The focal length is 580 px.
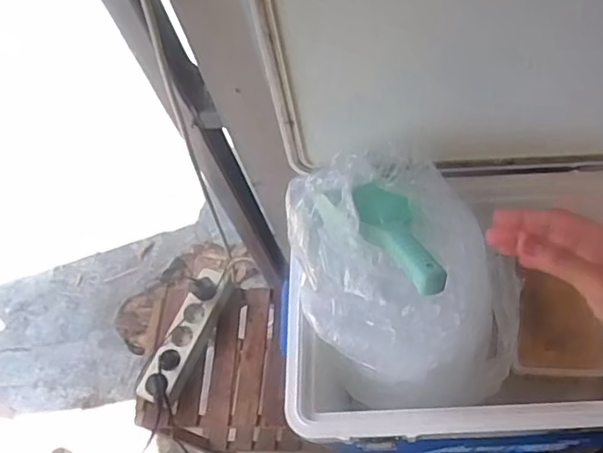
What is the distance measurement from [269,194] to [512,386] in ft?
1.545

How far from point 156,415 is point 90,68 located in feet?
3.485

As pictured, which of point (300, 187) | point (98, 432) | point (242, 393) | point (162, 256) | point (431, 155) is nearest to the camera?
point (300, 187)

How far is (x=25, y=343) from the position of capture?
1660mm

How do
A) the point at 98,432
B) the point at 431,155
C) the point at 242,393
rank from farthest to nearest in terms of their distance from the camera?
the point at 98,432 → the point at 242,393 → the point at 431,155

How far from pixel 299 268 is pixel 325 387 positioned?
7.64 inches

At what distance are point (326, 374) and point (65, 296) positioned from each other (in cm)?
120.1

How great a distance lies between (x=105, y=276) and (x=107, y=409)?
38.3cm

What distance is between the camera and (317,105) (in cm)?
69.1

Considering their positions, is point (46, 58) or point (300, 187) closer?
point (300, 187)

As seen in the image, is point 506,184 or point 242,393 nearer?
point 506,184

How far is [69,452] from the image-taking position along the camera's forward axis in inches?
58.94

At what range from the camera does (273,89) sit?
2.185 ft

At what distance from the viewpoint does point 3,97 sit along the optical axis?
195.0cm

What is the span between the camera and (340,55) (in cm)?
65.1

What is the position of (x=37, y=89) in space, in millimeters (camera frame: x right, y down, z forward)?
(-730, -381, 1859)

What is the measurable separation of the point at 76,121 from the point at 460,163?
1332 mm

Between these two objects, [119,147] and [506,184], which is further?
[119,147]

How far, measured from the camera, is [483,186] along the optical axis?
2.315 ft

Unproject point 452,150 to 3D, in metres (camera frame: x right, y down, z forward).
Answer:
(0.182, -0.091, 0.689)

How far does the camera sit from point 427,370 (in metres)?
0.612

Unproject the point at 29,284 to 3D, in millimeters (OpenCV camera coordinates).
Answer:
(-738, 170, 1767)

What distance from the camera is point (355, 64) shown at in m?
0.664
